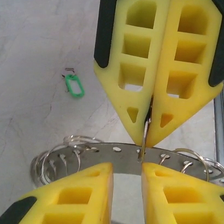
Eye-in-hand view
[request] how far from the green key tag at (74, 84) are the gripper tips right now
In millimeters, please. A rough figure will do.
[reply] The straight-line distance between the gripper tips and the green key tag at (74, 84) is 266 millimetres.
